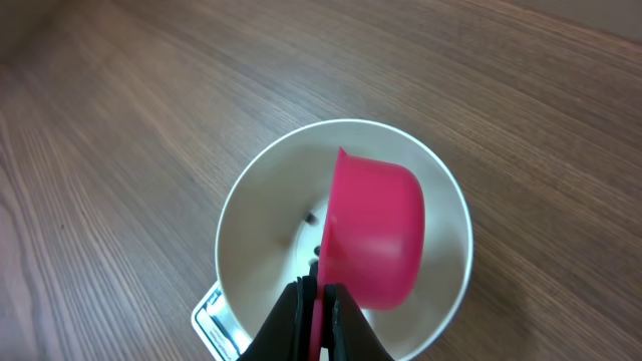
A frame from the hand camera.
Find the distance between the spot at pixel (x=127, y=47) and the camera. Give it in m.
roughly 0.534 m
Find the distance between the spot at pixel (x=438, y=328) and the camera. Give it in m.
roughly 0.173 m
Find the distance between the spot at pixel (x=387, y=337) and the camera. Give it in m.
roughly 0.212 m
